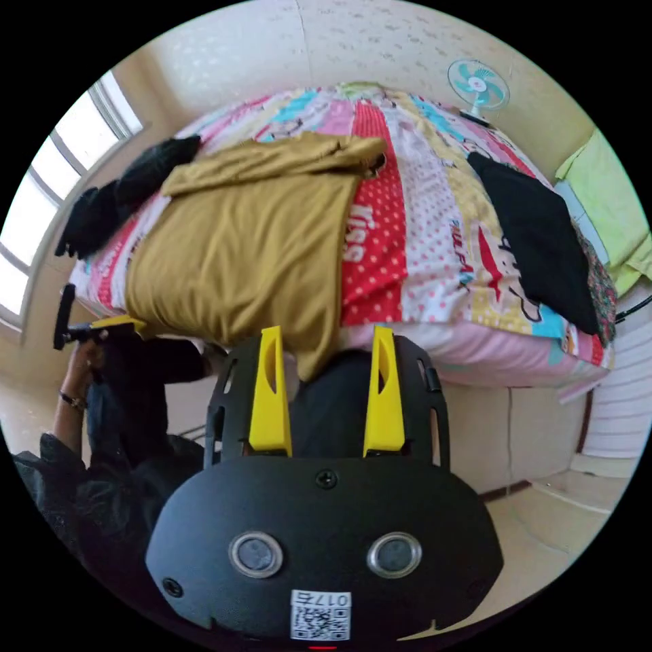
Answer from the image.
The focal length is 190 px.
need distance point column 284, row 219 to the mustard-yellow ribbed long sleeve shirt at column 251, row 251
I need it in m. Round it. approx. 0.06 m
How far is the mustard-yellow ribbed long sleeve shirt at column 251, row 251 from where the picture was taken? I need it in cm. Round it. approx. 20 cm
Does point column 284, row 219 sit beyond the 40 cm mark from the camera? no
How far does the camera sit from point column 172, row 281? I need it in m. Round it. approx. 0.22 m
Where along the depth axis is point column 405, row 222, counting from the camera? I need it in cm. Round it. approx. 21 cm
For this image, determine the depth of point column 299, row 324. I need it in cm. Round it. approx. 20 cm
